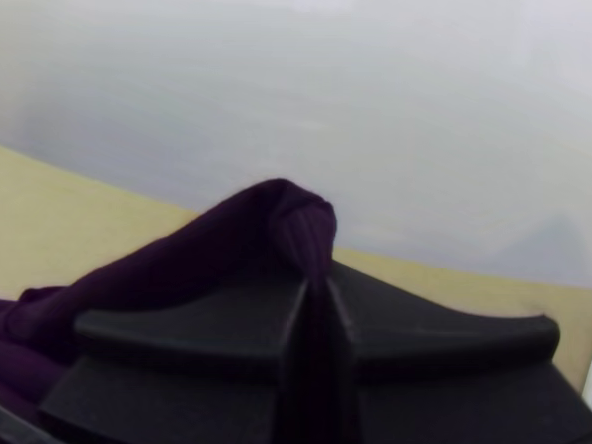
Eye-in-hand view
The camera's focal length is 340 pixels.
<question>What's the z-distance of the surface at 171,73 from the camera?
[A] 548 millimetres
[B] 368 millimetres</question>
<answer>[B] 368 millimetres</answer>
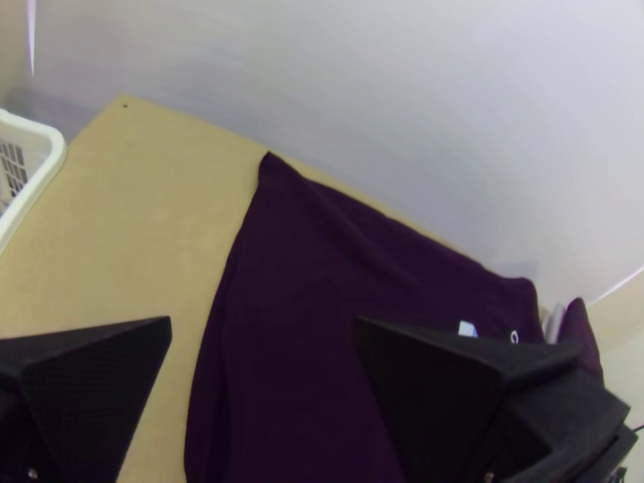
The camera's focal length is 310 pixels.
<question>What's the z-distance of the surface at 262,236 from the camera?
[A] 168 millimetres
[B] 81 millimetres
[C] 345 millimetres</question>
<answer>[C] 345 millimetres</answer>
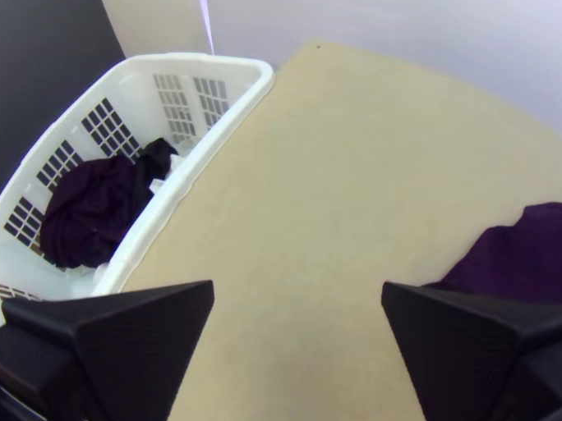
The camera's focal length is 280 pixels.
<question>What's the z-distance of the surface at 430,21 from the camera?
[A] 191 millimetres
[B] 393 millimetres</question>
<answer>[B] 393 millimetres</answer>
